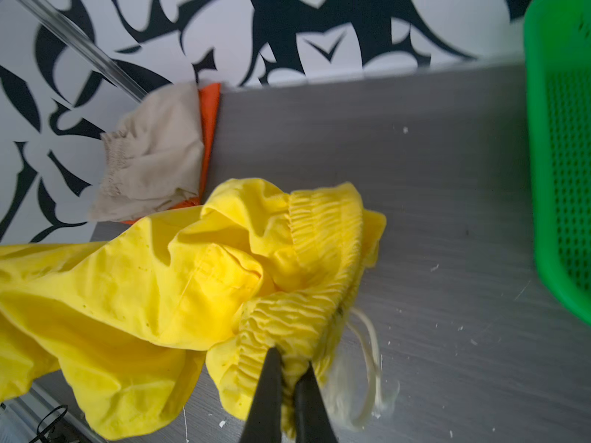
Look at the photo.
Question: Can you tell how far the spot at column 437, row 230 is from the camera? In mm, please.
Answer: Roughly 344 millimeters.

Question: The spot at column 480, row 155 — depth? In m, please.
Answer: Maybe 0.35 meters.

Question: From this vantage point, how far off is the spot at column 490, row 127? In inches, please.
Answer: It's roughly 14 inches from the lens.

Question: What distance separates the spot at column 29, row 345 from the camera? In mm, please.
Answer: It's 199 millimeters away.

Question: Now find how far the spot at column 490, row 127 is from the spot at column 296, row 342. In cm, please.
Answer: Approximately 43 centimeters.

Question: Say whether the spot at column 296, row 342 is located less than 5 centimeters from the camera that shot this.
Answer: no

